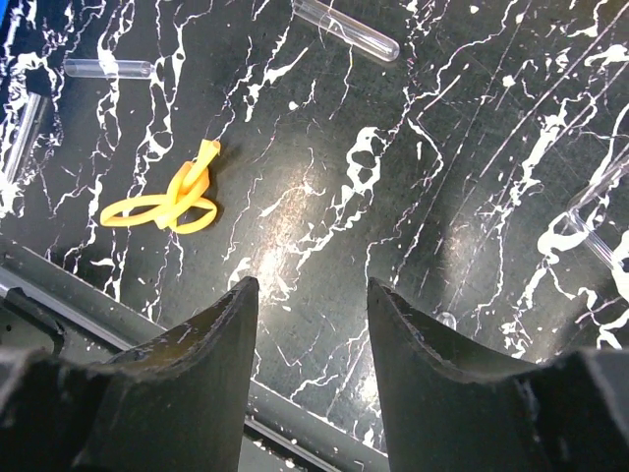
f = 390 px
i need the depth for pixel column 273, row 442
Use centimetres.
approximately 29.4 centimetres
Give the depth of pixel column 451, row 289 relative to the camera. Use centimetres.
approximately 24.8 centimetres
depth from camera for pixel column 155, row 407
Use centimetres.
approximately 5.4 centimetres
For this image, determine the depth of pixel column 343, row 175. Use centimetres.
approximately 26.0 centimetres
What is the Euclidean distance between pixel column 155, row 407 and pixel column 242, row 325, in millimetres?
approximately 60 millimetres
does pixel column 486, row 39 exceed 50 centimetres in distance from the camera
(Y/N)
N
